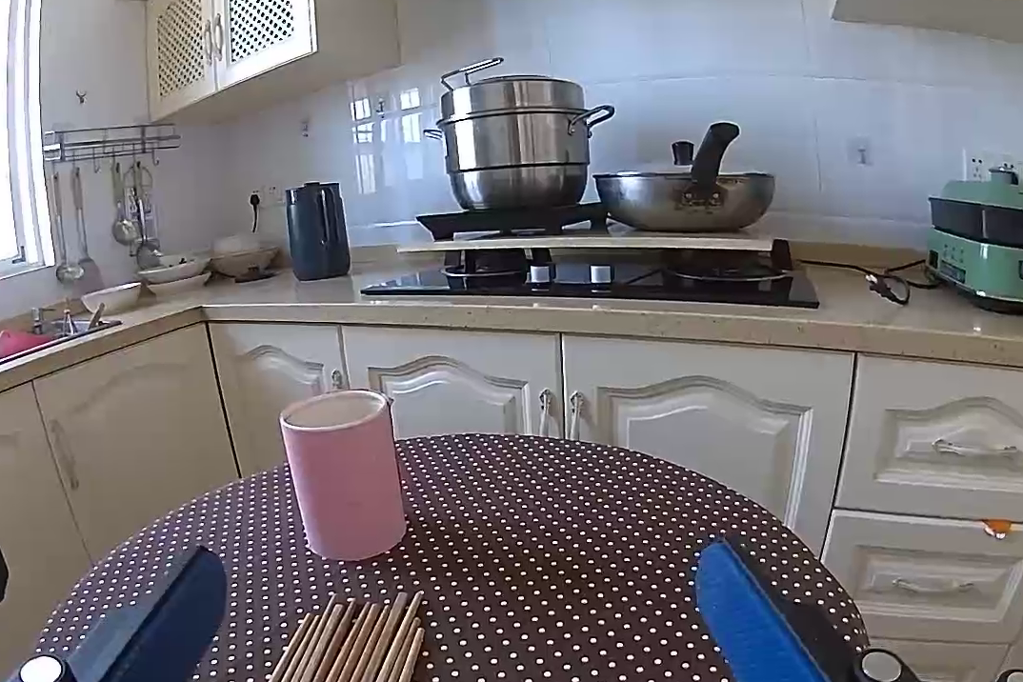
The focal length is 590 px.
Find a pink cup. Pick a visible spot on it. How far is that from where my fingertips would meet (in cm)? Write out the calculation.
Where the fingertips would meet: at (466, 542), depth ≈ 12.9 cm
Pink cup: at (339, 440), depth ≈ 40.0 cm
Ahead = object depth − fingertip depth = 40.0 − 12.9 = 27.1 cm
Right of the fingertips ≈ -8.6 cm
Down from the fingertips ≈ 0.5 cm
Total distance = √(ahead² + right² + down²) = √(27.1² + (-8.6)² + 0.5²) = 28.4 cm
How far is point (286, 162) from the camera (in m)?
1.737
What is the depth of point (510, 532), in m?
0.449
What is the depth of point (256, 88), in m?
1.425
